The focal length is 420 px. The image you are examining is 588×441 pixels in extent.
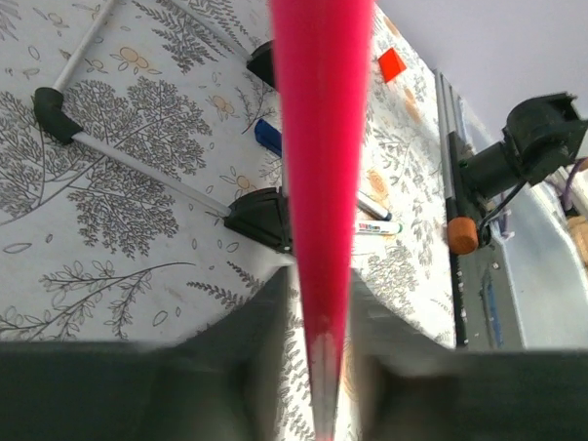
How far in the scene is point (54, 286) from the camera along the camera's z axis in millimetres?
162

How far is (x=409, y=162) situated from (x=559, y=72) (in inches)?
19.77

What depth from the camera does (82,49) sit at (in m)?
0.219

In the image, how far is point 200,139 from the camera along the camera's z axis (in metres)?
0.252

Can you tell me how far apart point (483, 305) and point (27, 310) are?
40.3cm

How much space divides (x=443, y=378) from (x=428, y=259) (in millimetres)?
369

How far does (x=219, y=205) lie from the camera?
0.779ft

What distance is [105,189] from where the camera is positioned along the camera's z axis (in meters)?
0.195

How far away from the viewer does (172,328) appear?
0.186m

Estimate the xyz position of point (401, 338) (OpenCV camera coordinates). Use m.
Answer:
(0.021, 0.023, 0.081)

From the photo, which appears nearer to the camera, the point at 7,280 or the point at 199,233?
the point at 7,280

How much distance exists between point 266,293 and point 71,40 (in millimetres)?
188

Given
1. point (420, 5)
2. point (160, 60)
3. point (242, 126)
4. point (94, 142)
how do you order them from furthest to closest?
point (420, 5) → point (242, 126) → point (160, 60) → point (94, 142)

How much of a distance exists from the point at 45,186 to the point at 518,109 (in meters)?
0.511

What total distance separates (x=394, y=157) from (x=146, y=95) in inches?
11.00

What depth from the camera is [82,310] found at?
164 mm

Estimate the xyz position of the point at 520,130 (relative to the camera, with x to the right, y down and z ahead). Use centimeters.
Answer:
(27.1, -10.8, 48.3)

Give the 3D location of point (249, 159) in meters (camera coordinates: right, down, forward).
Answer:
(-0.029, -0.039, 0.275)

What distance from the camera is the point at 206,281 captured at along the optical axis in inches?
8.22

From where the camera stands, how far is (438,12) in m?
0.717

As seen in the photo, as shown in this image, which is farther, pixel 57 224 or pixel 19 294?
pixel 57 224

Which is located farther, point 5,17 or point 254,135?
point 254,135

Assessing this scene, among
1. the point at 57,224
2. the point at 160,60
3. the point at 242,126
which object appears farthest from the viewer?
the point at 242,126
